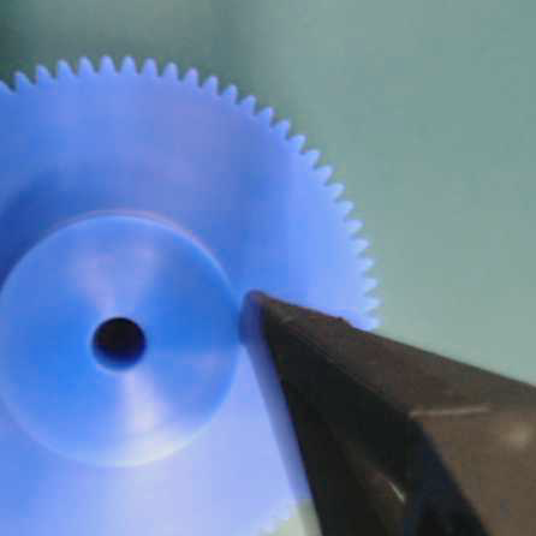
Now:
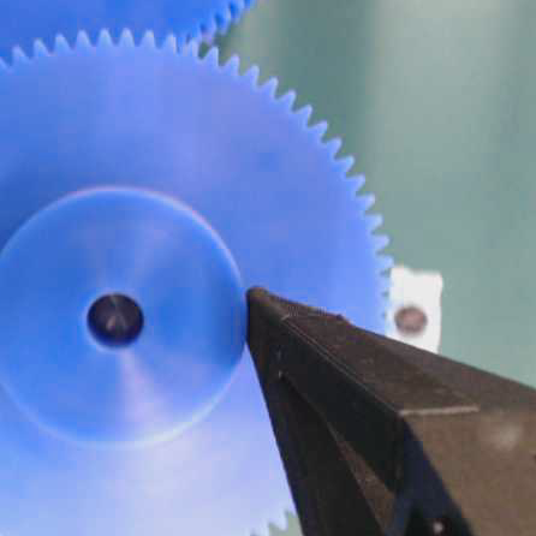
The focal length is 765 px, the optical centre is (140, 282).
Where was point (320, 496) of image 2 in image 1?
on the gripper
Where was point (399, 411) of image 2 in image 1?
on the gripper
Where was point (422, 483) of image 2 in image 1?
on the gripper
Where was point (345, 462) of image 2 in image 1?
on the gripper
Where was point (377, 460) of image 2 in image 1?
on the gripper
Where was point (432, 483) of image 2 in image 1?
on the gripper
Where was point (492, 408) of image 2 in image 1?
on the gripper
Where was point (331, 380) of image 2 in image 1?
on the gripper
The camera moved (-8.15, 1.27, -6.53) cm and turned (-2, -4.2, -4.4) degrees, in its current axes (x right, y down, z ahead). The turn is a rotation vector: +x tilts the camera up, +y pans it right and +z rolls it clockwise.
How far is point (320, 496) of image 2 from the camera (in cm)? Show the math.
Same point in image 1: it moves with the camera, so can't triangulate
Depth by eye ≈ 12.8 cm
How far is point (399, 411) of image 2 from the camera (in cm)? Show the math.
Same point in image 1: it moves with the camera, so can't triangulate
Depth by eye ≈ 9.6 cm
